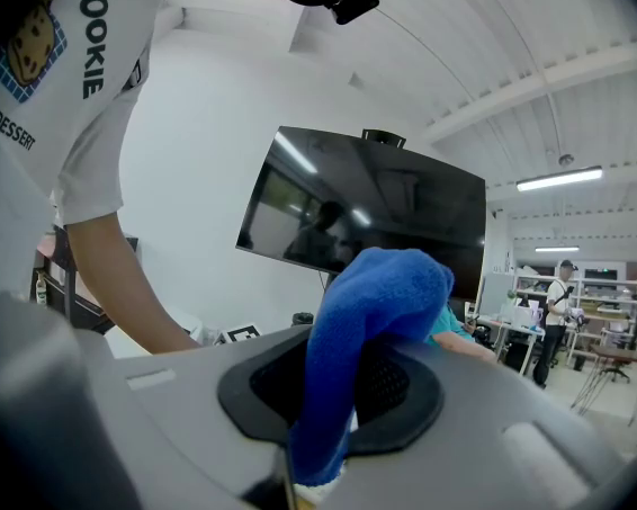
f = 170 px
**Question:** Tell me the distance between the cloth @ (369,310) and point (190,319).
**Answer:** 49.7 inches

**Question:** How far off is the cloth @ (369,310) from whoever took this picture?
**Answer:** 2.9 inches

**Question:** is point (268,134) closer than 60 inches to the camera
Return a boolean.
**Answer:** true

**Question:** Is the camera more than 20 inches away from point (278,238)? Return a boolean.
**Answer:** true

